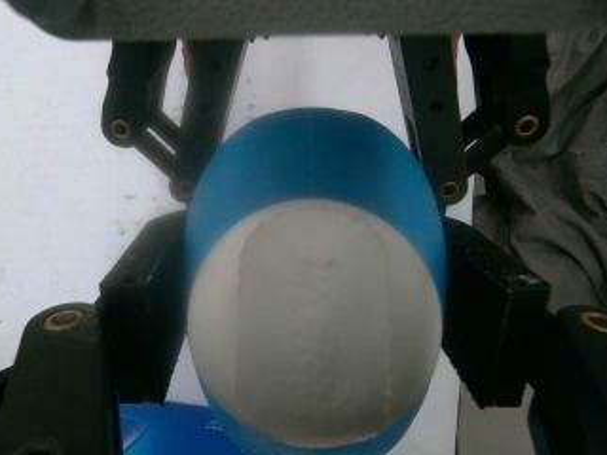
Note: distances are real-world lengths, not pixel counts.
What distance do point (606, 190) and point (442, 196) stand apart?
41.1 centimetres

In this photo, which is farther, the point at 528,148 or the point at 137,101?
the point at 528,148

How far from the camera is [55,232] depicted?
35.4cm

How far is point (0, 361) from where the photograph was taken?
0.355 metres

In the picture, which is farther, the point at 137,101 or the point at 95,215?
the point at 95,215

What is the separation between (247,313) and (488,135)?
0.079 meters

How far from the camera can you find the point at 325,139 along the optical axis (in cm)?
7.1

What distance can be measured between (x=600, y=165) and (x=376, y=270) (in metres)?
0.467

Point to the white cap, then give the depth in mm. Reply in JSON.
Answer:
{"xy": [317, 321], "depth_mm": 62}

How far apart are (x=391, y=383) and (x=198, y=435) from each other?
28.4 cm

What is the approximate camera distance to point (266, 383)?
0.063m

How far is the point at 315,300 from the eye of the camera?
2.42 inches

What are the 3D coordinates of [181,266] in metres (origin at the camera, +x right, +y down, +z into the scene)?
(-0.026, 0.008, 0.085)

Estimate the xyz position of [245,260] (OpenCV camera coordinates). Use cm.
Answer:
(-0.9, 0.5, 6.4)

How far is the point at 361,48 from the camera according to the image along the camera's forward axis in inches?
13.64

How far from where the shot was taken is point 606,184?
430 mm

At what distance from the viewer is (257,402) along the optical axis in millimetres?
63
